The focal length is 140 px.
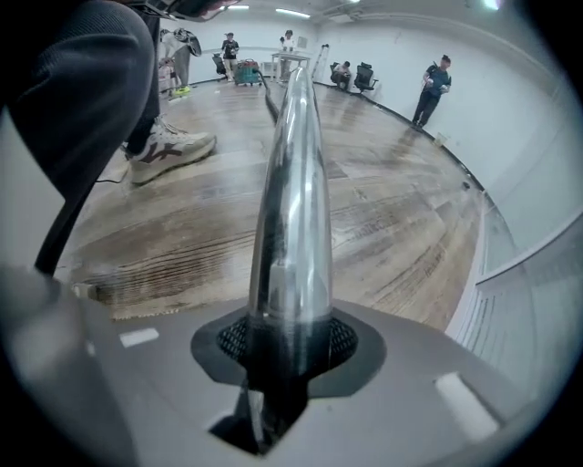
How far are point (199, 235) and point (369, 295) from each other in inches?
12.67

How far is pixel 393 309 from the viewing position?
0.198 metres

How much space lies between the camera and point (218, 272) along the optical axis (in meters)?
0.198

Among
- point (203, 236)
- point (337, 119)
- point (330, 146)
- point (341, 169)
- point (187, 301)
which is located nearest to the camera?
point (187, 301)

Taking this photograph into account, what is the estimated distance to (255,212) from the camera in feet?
0.875

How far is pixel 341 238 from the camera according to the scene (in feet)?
0.863

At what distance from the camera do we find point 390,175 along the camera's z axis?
450mm

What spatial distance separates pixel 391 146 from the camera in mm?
683

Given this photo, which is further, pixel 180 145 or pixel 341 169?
pixel 341 169

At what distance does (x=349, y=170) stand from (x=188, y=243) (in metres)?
0.472

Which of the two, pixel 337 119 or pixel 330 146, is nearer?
pixel 330 146

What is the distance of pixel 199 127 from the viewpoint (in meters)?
0.488

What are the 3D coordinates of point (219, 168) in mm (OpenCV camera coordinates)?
(-191, -160, 330)

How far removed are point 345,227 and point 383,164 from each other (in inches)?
17.40

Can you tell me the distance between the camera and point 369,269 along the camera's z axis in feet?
0.774

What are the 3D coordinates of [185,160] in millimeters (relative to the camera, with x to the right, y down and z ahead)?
(-303, -193, 318)

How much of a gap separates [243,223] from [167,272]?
0.160 meters
